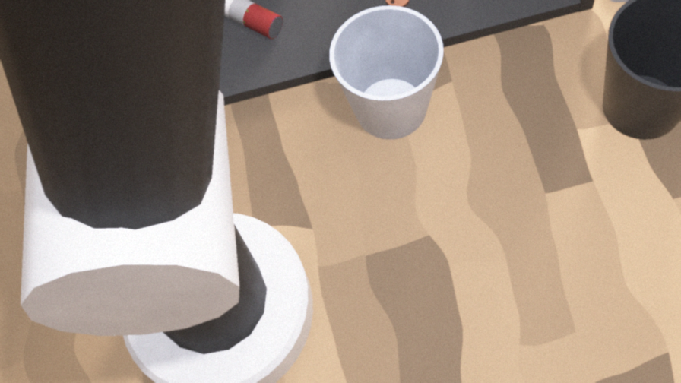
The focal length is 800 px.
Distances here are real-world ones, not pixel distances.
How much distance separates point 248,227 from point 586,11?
0.337 meters

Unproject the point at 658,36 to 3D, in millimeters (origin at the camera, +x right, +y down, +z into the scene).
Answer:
(237, -115, 594)

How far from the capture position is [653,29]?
1.929ft

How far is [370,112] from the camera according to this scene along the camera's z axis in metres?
0.586

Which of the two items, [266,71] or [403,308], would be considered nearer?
[403,308]

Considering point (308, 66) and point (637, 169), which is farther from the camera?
point (308, 66)

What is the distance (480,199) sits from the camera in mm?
603

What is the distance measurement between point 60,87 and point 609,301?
0.428m

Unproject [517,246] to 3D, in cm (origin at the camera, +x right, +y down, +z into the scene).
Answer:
(13.0, 4.0, 58.4)

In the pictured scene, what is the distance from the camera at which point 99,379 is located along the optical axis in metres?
0.574

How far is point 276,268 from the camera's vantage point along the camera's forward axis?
55.9 cm

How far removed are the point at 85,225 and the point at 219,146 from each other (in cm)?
8.5

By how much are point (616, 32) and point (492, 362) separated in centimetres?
25.0

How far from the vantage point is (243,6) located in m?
0.664

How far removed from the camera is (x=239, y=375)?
529 millimetres

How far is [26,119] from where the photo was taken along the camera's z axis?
0.294 m

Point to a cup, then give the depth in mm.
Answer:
(388,68), 643 mm
